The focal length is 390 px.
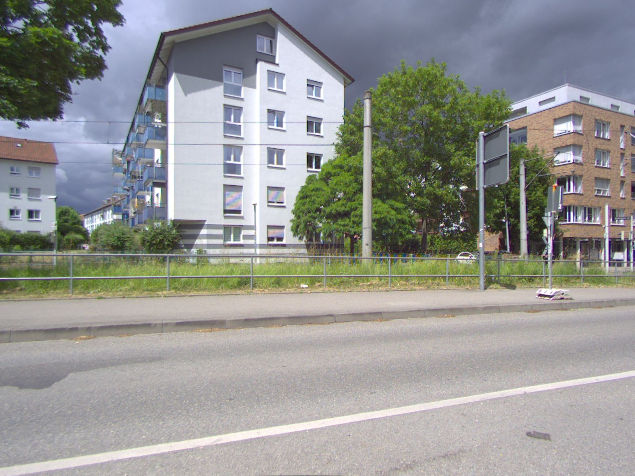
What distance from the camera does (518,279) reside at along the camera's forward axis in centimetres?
1352

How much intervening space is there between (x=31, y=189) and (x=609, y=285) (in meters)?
60.7

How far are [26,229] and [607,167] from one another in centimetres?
6478

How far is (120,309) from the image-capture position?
268 inches

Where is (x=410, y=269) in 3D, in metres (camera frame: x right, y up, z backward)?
(2.86, -0.95, -12.19)

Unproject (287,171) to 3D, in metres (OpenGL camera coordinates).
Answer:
(-2.26, 4.77, -28.96)

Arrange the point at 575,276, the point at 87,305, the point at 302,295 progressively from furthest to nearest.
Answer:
the point at 575,276 > the point at 302,295 > the point at 87,305

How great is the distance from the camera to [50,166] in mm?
51789

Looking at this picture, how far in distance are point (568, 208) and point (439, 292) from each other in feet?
115

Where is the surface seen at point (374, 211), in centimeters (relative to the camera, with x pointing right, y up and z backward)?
(338, 152, -2364)

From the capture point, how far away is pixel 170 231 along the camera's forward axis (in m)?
25.9

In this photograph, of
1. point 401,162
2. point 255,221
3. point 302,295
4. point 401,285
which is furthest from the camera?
point 255,221

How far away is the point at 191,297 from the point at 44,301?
2.75 meters

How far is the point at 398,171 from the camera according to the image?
83.4 feet

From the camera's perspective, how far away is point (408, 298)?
8.96 m

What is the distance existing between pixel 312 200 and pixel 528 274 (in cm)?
1361

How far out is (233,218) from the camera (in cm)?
2738

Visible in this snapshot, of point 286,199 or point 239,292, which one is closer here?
point 239,292

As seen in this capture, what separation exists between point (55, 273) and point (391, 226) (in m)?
18.7

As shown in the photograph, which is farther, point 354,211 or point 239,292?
point 354,211

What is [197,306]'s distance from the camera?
24.1 ft

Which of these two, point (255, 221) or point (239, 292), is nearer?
point (239, 292)

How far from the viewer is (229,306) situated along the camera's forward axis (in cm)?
741
